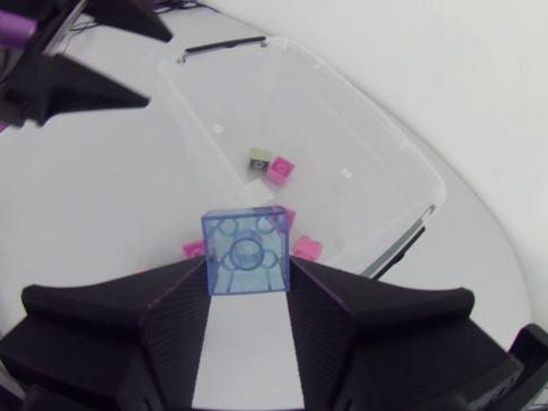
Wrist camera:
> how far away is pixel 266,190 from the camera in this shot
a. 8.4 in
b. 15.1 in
b. 15.1 in
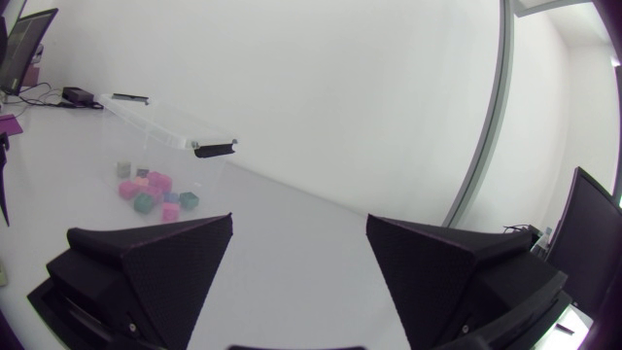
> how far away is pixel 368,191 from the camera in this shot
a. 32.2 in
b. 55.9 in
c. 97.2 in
a. 32.2 in
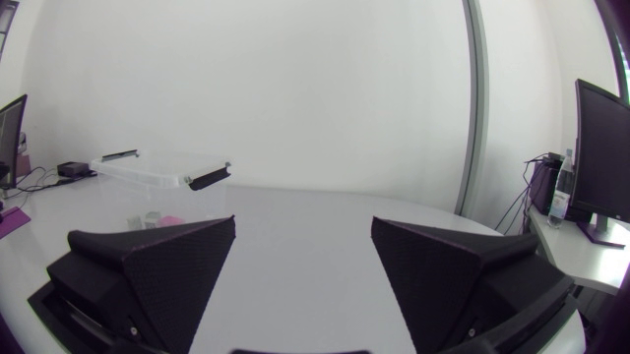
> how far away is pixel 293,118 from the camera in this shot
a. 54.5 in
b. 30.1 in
b. 30.1 in
